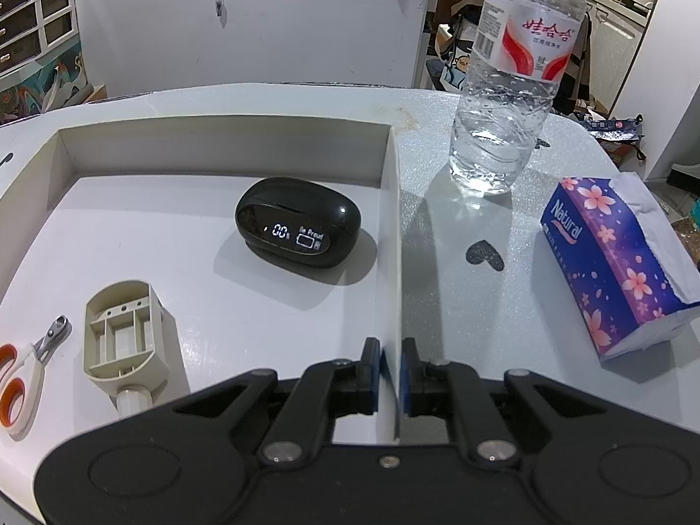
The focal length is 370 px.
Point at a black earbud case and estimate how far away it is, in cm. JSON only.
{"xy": [298, 223], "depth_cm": 19.5}
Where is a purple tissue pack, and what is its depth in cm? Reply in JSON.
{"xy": [620, 259], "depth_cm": 17.8}
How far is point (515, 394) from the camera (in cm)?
7.5
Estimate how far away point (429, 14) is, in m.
0.838
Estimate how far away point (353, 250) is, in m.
0.222
